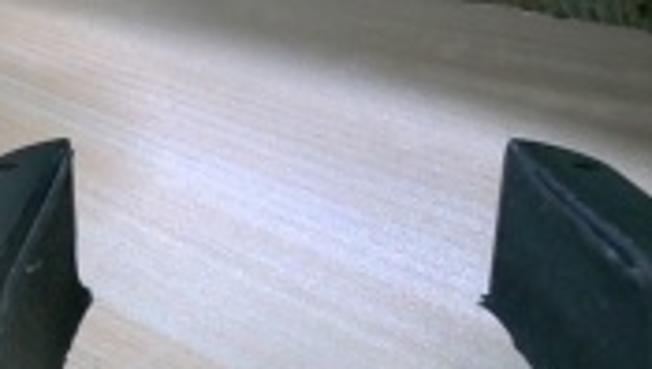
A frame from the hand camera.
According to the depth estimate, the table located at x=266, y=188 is 17 cm from the camera.
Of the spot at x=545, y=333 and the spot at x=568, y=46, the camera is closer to the spot at x=545, y=333.
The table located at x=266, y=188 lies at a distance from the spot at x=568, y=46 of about 7 cm.
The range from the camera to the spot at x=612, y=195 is 9 cm.
